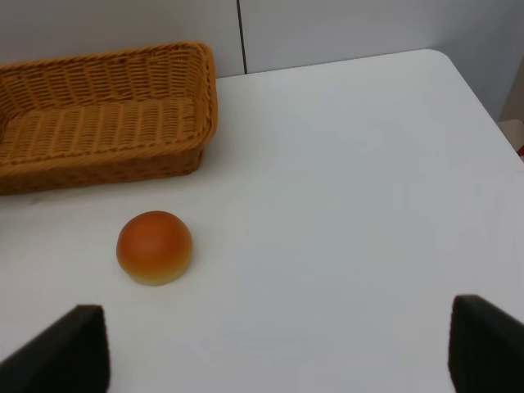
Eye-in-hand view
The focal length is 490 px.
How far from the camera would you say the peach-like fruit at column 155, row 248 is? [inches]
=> Around 16.6 inches
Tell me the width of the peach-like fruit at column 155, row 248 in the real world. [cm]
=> Around 6.6 centimeters
